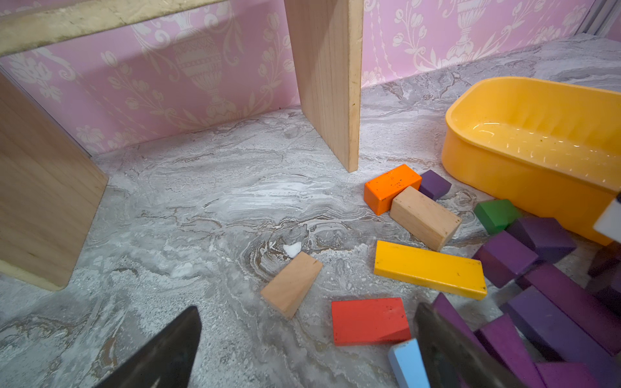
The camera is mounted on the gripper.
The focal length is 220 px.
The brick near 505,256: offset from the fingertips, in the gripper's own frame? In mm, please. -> right by 166 / down by 41 / forward by 77
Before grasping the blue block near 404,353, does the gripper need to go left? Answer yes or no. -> No
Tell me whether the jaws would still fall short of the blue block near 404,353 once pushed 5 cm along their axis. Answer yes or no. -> No
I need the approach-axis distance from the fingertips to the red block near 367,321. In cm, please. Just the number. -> 5.1
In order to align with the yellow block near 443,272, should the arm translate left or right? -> right
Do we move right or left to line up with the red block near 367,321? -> right
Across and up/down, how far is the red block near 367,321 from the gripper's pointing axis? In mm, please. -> right by 48 / down by 82
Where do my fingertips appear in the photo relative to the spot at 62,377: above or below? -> Above
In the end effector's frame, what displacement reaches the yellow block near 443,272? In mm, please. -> right by 121 / down by 61 / forward by 80
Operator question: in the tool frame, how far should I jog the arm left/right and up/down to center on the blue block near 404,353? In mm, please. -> right by 66 / down by 74
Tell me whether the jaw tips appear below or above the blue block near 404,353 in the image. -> Above
